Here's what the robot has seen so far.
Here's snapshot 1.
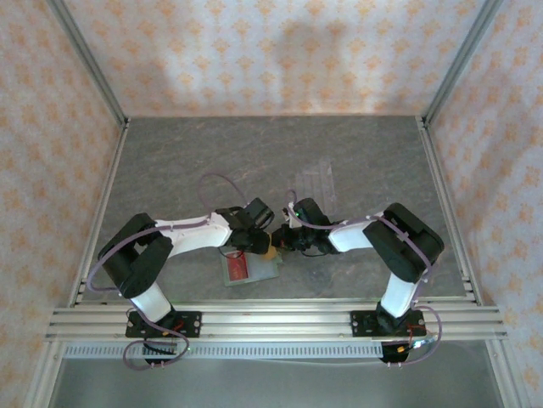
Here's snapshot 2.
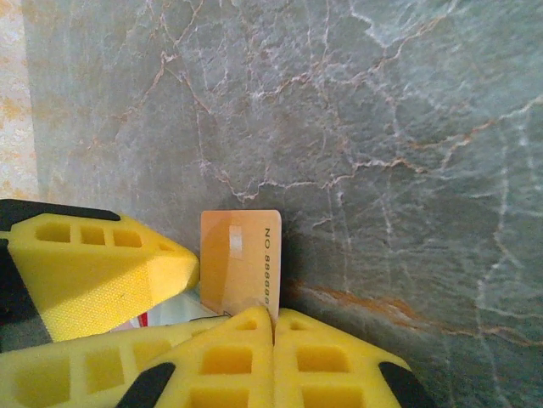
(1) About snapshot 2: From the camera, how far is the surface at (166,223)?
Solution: 15.6 centimeters.
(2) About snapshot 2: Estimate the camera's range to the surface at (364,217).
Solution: 7.4 centimeters.
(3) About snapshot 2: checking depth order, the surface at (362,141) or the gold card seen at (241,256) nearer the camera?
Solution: The surface at (362,141).
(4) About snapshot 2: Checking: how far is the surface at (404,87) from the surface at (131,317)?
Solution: 12.3 centimeters.
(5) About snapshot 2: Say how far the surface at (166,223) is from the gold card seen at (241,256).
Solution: 6.9 centimeters.
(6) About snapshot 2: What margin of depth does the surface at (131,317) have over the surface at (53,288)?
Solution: 2.1 centimeters.
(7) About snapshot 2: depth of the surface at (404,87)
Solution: 6.4 centimeters.
